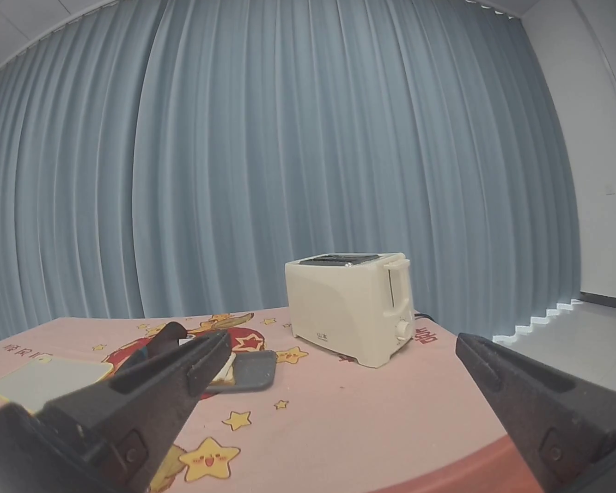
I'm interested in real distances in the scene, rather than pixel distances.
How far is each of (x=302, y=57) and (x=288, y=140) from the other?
0.537m

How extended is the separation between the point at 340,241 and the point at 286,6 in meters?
1.552

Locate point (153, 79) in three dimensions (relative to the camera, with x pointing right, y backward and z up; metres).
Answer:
(-0.936, -1.083, 0.922)

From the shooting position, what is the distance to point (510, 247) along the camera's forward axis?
4.221 ft

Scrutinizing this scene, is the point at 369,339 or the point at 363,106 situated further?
the point at 363,106

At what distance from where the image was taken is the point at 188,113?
1.128 meters

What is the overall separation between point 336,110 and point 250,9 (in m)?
0.948

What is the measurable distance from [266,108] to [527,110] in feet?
6.550

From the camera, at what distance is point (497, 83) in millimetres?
1190

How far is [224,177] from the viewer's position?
45.90 inches

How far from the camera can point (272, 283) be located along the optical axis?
1217 millimetres

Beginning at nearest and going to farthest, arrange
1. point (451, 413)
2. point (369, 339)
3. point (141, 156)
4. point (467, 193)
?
point (451, 413)
point (369, 339)
point (141, 156)
point (467, 193)

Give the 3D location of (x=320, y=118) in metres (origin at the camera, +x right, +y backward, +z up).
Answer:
(0.049, -1.156, 0.668)

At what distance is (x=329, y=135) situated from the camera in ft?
3.857

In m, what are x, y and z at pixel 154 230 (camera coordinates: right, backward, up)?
(-0.806, -1.165, 0.064)

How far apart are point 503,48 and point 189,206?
2.662 metres

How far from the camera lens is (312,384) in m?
0.333

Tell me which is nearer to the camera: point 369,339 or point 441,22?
point 369,339

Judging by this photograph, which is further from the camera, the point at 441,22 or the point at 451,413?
the point at 441,22

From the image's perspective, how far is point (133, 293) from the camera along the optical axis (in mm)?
1162

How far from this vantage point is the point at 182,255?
117.8cm

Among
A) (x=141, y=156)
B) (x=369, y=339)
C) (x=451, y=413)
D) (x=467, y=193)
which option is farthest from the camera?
(x=467, y=193)

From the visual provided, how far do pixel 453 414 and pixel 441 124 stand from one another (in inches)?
59.59
